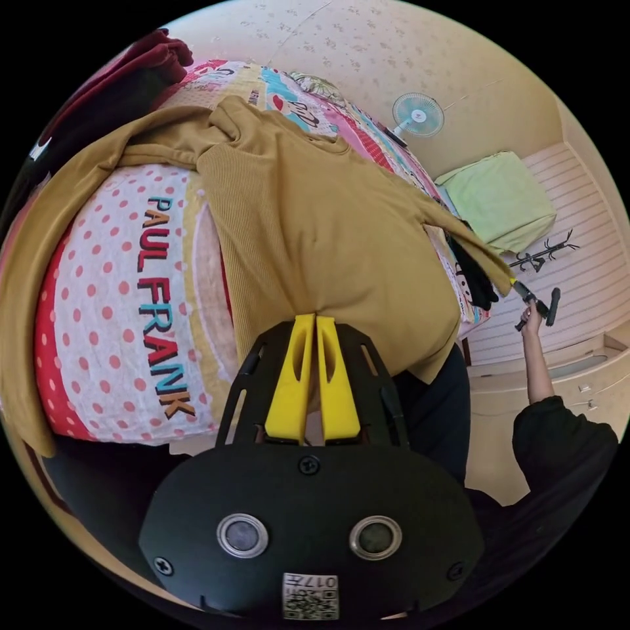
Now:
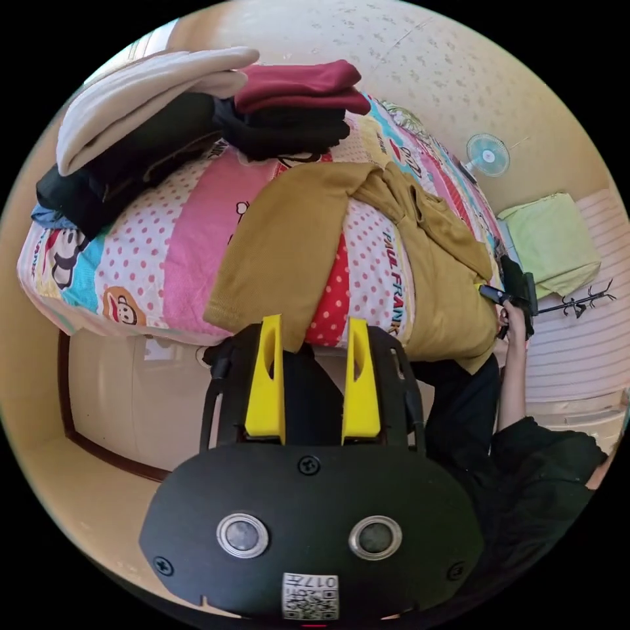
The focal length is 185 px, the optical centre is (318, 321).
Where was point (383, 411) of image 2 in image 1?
on the gripper
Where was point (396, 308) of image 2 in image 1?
[158, 366]
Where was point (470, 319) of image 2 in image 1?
[406, 318]
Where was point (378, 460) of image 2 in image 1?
on the gripper
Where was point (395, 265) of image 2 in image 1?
[158, 258]
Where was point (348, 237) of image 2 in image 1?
[70, 246]
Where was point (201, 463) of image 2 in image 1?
on the gripper
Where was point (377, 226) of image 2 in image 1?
[141, 195]
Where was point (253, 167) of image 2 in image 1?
out of view
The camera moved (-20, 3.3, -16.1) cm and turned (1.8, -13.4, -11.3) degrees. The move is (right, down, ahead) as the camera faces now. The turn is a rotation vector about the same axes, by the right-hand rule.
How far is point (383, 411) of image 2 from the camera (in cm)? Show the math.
Match in image 1: it moves with the camera, so can't triangulate
Depth: about 6.8 cm
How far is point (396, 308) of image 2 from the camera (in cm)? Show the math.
Match in image 1: (158, 366)
Lens distortion: too large to triangulate
Depth: about 27.0 cm
